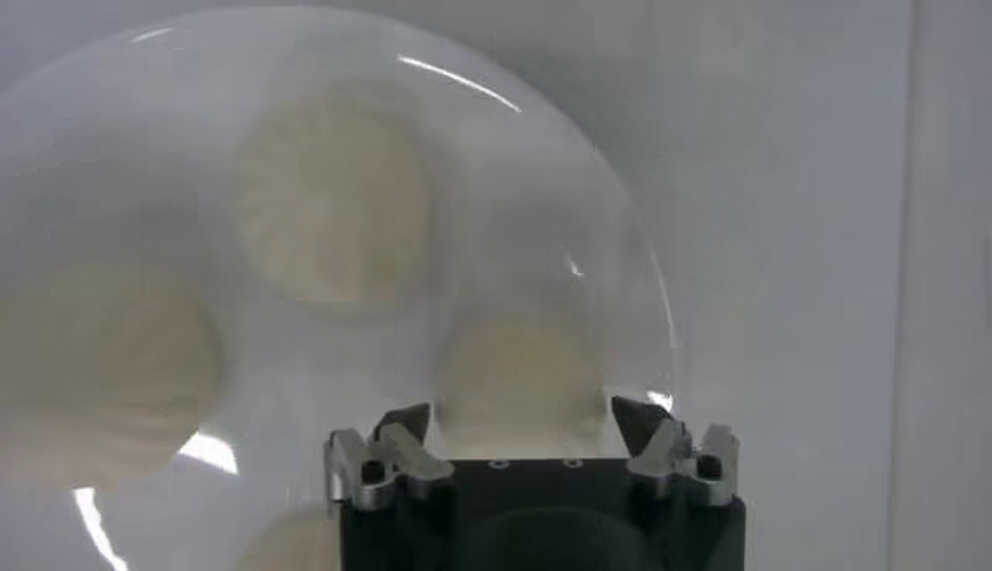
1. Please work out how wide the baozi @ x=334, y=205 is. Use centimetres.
8.0 centimetres.
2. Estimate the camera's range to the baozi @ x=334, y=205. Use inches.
8.7 inches.
